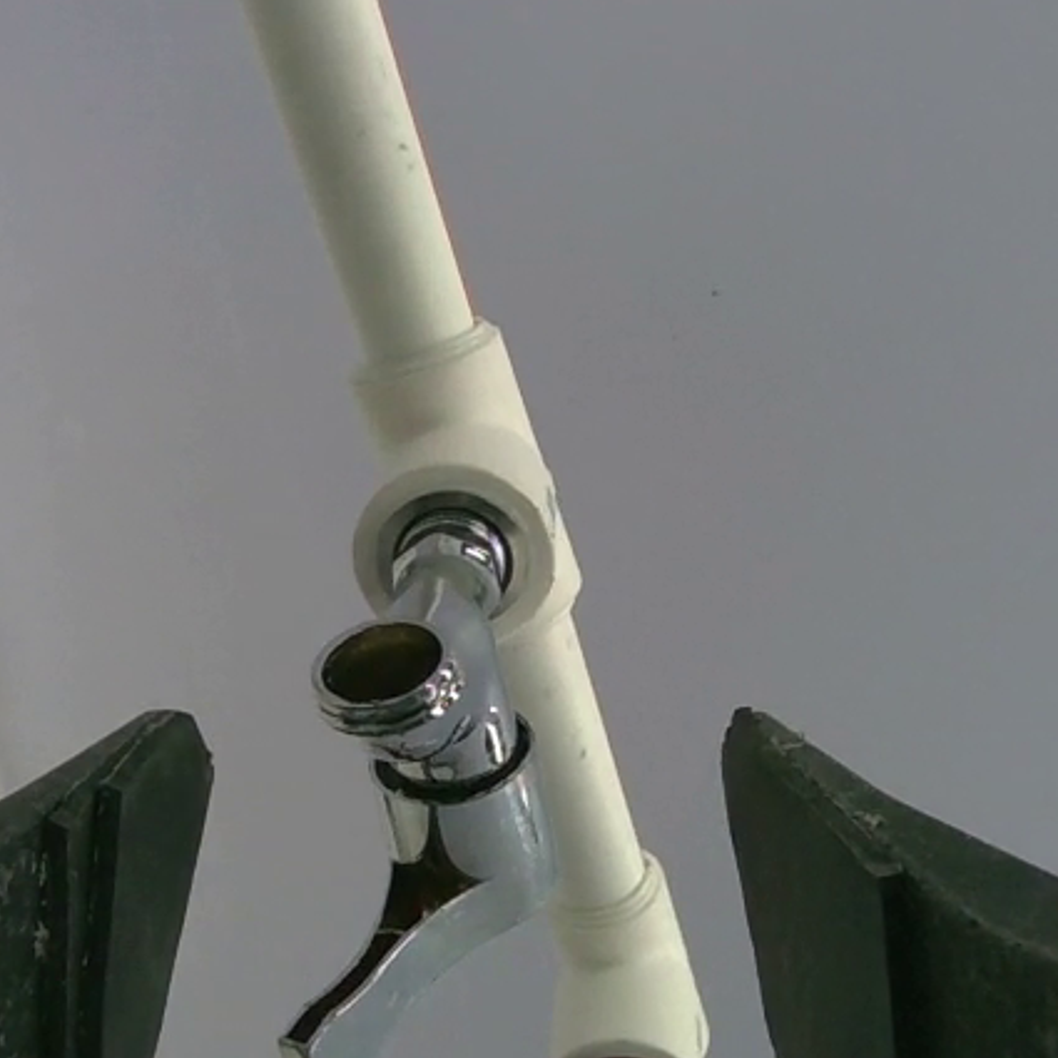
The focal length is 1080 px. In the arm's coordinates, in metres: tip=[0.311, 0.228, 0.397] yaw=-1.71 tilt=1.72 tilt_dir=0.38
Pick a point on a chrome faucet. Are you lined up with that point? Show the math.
Chrome faucet: pixel (434, 807)
Going straight down, the gripper lands at: (449, 728)
Error right in the image: about 0.017 m
Error up in the image: about 0.010 m (as if seen from straight overhead; perspective puts the point's pixel below the landing spot)
Image right, in the arm's axes = (cos(yaw), sin(yaw)) = (cos(-1.71), sin(-1.71)) = (-0.139, -0.990)
Image up, in the arm's axes = (-sin(yaw), cos(yaw)) = (0.990, -0.139)
Move = error right * image right + error up * image up = 0.017 * (-0.139, -0.990) + 0.010 * (0.990, -0.139) = (0.008, -0.018) m
New position = tip + move = (0.311, 0.228) + (0.008, -0.018) = (0.319, 0.210) m
Distance to move = sqrt(0.008^2 + (-0.018)^2) = 0.01970 m
Lined up (within 0.02 m)? 0.01970 < 0.02, so yes
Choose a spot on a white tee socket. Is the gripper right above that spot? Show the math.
White tee socket: pixel (471, 521)
Going straight down, the gripper lands at: (449, 728)
Error right in the image: about -0.014 m (as if seen from straight overhead; perspective puts the point's pixel right of the landing spot)
Error up in the image: about 0.052 m
Image right, in the arm's axes = (cos(yaw), sin(yaw)) = (cos(-1.71), sin(-1.71)) = (-0.139, -0.990)
Image up, in the arm's axes = (-sin(yaw), cos(yaw)) = (0.990, -0.139)
Move = error right * image right + error up * image up = -0.014 * (-0.139, -0.990) + 0.052 * (0.990, -0.139) = (0.053, 0.007) m
New position = tip + move = (0.311, 0.228) + (0.053, 0.007) = (0.364, 0.235) m
Distance to move = sqrt(0.053^2 + 0.007^2) = 0.053 m
Lined up (within 0.02 m)? 0.053 >= 0.02, so no
